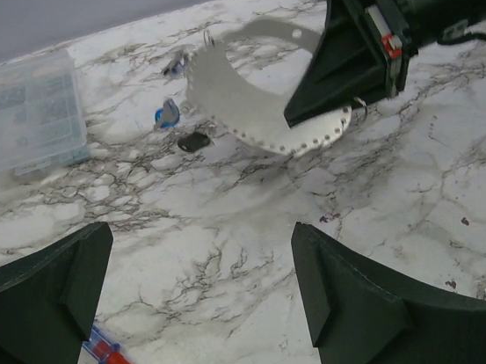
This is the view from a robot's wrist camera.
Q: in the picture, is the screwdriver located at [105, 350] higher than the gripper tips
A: no
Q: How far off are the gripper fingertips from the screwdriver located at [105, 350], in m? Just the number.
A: 0.225
